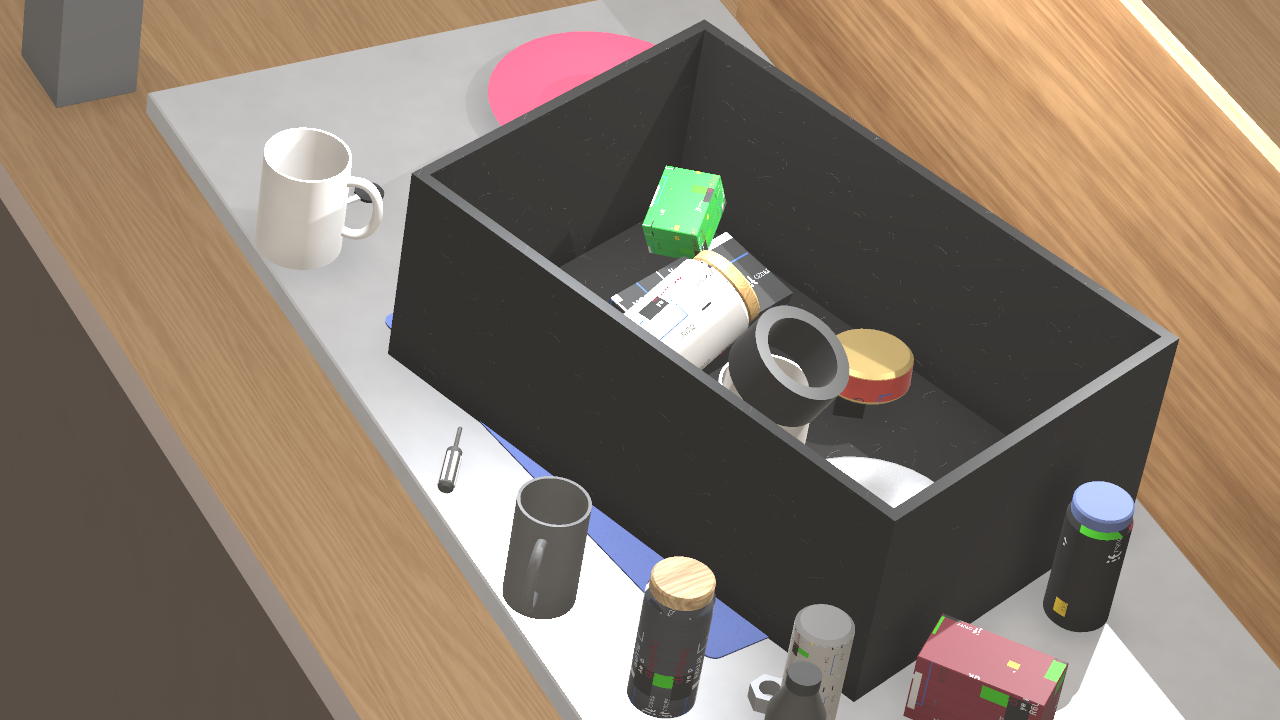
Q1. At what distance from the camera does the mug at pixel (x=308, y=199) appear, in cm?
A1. about 458 cm

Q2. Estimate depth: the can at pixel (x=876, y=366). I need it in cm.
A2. about 453 cm

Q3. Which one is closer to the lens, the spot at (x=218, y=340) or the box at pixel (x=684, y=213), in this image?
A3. the box at pixel (x=684, y=213)

